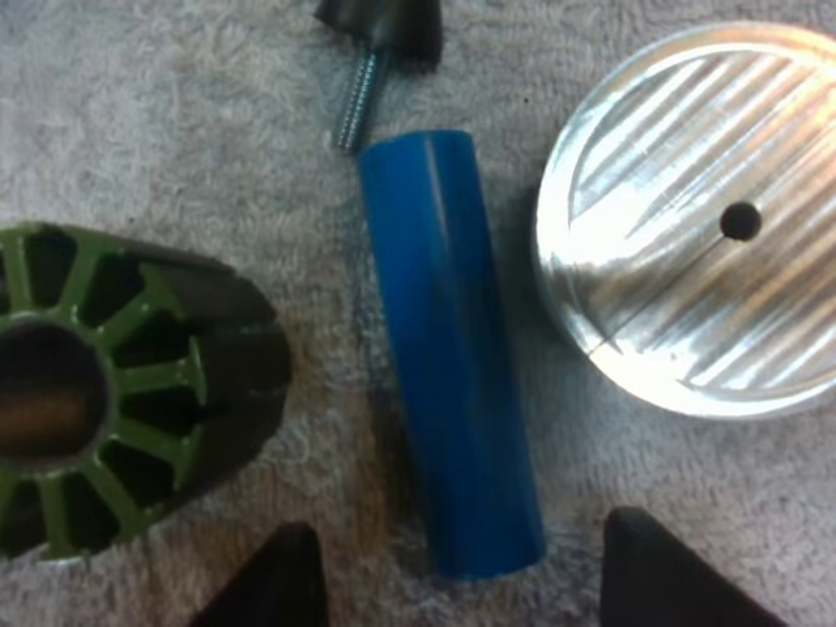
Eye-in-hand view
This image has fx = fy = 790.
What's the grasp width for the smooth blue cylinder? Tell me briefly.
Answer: The width of the smooth blue cylinder is 17 mm.
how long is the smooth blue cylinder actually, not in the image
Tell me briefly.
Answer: Measured along its longest side, the smooth blue cylinder is about 64 mm.
